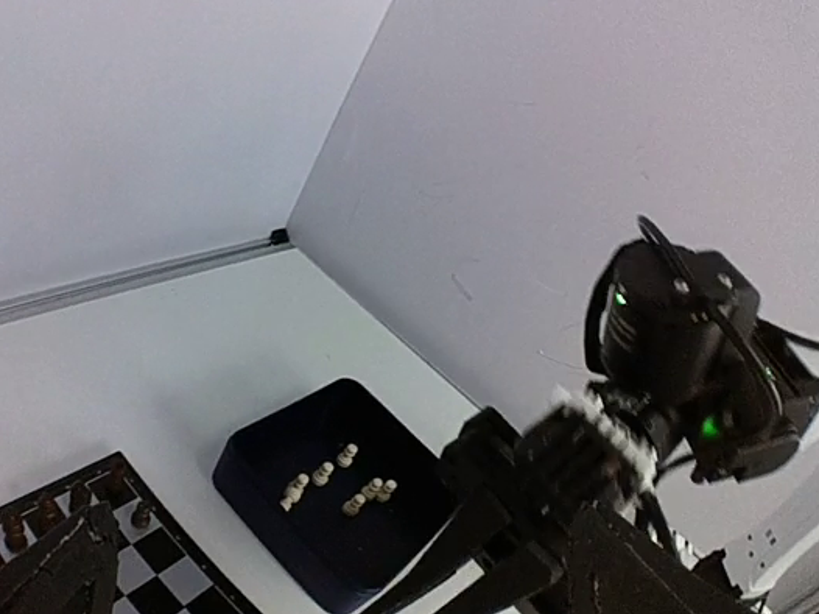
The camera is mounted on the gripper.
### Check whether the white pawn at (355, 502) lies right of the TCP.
Yes

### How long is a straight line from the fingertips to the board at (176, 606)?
I'd put it at 32.8cm.

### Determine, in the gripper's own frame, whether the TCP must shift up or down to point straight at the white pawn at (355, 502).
You'd move down.

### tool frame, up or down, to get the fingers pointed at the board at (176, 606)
It's down in the gripper's frame.

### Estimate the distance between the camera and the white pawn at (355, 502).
Somewhere near 47.3cm.

